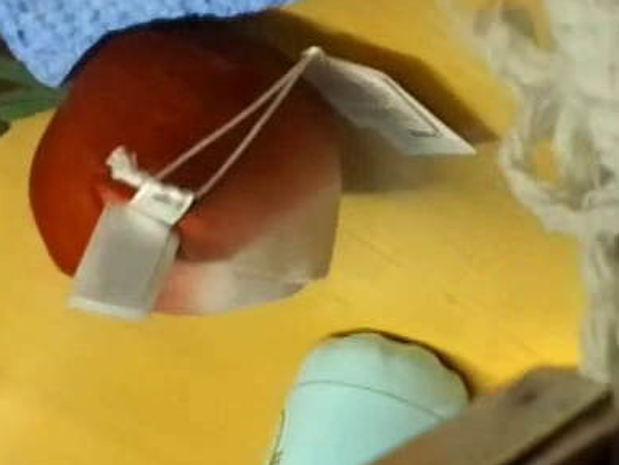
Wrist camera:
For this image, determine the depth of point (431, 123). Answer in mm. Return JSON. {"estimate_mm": 323}
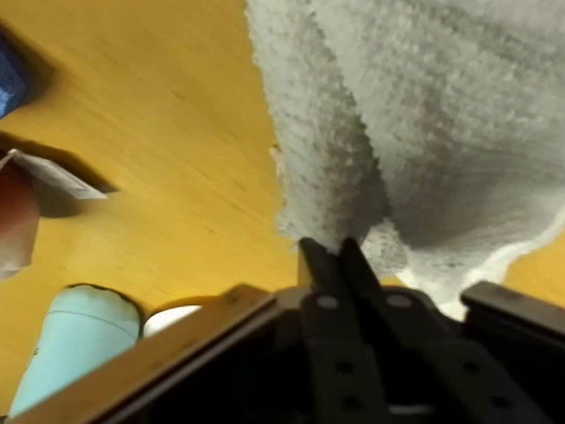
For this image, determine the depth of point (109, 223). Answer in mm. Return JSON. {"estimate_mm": 350}
